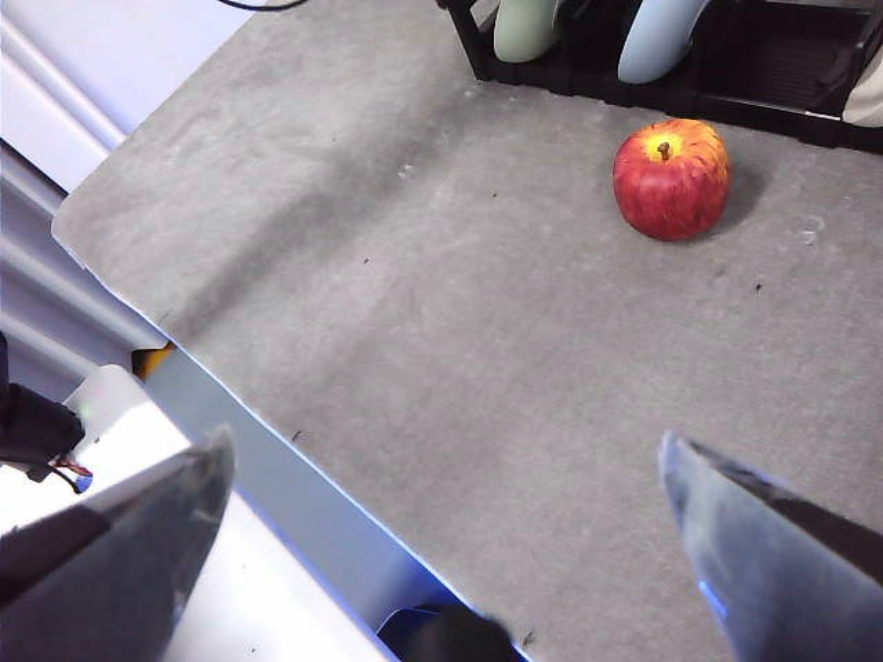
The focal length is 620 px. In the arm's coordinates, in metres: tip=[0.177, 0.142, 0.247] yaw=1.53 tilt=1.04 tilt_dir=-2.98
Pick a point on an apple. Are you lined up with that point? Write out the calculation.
Apple: at (672, 178)
Spot straight below the gripper: (598, 646)
Error right in the picture: about 0.086 m
Error up in the picture: about 0.239 m
Picture right, in the arm's axes = (cos(yaw), sin(yaw)) = (cos(1.53), sin(1.53)) = (0.041, 0.999)
Picture up, in the arm's axes = (-sin(yaw), cos(yaw)) = (-0.999, 0.041)
Move = error right * picture right + error up * picture up = 0.086 * (0.041, 0.999) + 0.239 * (-0.999, 0.041) = (-0.235, 0.096) m
New position = tip + move = (0.177, 0.142) + (-0.235, 0.096) = (-0.058, 0.238) m
Distance to move = sqrt((-0.235)^2 + 0.096^2) = 0.254 m
Lined up (within 0.02 m)? 0.254 >= 0.02, so no
